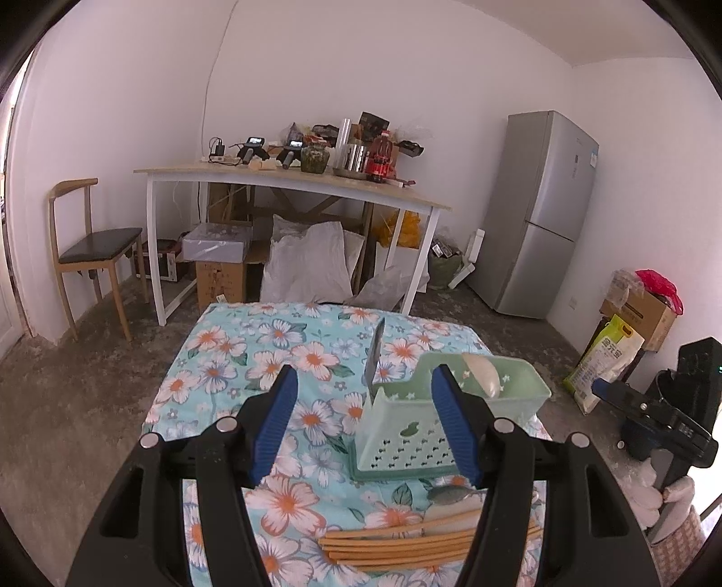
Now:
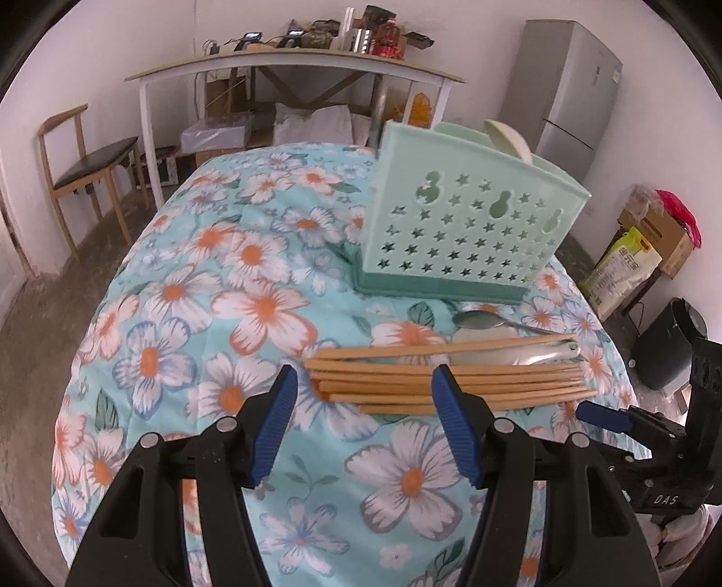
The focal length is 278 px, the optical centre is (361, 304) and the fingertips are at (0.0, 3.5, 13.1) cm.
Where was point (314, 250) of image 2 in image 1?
[318, 447]
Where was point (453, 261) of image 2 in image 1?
[428, 459]
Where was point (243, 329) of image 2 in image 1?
[270, 516]
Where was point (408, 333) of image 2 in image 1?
[391, 518]
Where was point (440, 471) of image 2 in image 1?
out of view
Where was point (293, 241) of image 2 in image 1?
[301, 440]
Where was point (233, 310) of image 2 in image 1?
[262, 504]
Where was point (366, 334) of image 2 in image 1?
[360, 521]
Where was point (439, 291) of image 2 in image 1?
[418, 474]
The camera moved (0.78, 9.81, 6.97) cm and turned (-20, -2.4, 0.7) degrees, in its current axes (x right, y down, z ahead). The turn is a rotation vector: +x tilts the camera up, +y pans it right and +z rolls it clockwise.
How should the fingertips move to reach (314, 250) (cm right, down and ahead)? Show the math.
Match in image 1: (318, 447)
Lens distortion: too large to triangulate
Depth by eye ≈ 23.3 cm
Right of the camera = (x − centre x) × depth ÷ focal length = (314 − 361) × 23.3 ÷ 278 = -3.9 cm
Down from the camera = (y − centre y) × depth ÷ focal length = (250 − 304) × 23.3 ÷ 278 = -4.5 cm
From the fingertips = (right, down, depth) − fingertips = (-3.9, -4.5, 23.3) − (0.0, 3.5, 13.1) = (-3.9, -8.0, 10.2) cm
Between the fingers? no
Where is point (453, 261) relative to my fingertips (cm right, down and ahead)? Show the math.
Match in image 1: (428, 459)
Lens distortion: too large to triangulate
Depth by eye ≈ 21.2 cm
Right of the camera ≈ 7.4 cm
Down from the camera ≈ -3.4 cm
From the fingertips = (right, down, depth) − fingertips = (7.4, -3.4, 21.2) − (0.0, 3.5, 13.1) = (7.4, -6.9, 8.1) cm
Between the fingers? no
